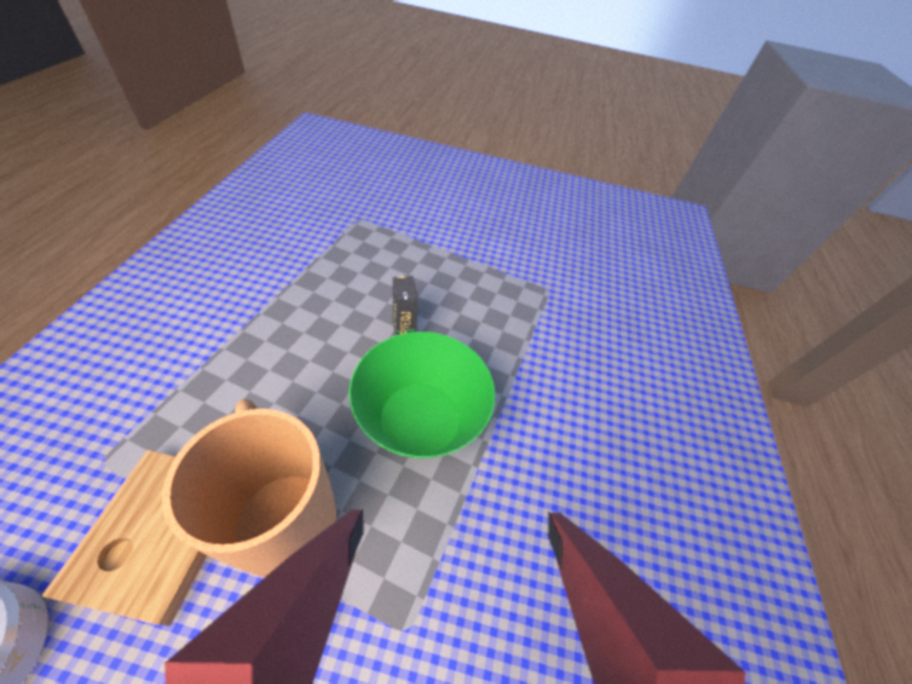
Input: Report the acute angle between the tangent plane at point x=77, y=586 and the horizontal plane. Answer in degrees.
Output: 0 deg
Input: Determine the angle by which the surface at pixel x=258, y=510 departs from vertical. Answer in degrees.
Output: 90 deg
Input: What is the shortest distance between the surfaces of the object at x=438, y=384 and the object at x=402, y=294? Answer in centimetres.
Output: 3.3 cm
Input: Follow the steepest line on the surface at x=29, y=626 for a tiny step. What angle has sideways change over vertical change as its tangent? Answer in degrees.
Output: 0 deg
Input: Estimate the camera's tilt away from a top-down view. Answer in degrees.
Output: 39 deg
